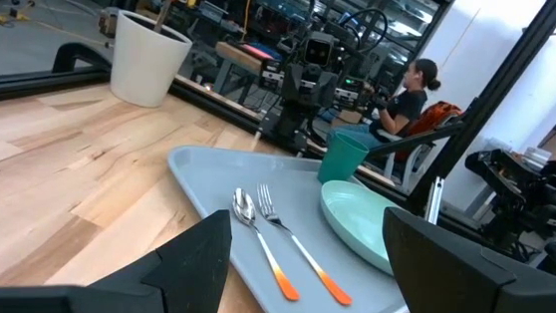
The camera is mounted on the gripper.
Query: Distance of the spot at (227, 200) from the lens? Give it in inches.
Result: 17.9 inches.
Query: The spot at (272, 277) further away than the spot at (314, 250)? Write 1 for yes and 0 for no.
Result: 0
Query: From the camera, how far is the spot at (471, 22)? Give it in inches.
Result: 170.0 inches.
